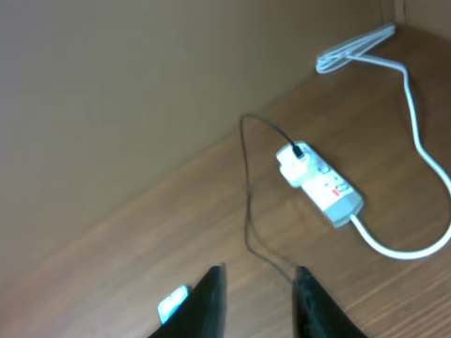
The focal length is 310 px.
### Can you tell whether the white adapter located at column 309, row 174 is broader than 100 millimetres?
nope

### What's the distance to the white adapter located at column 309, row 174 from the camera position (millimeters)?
557

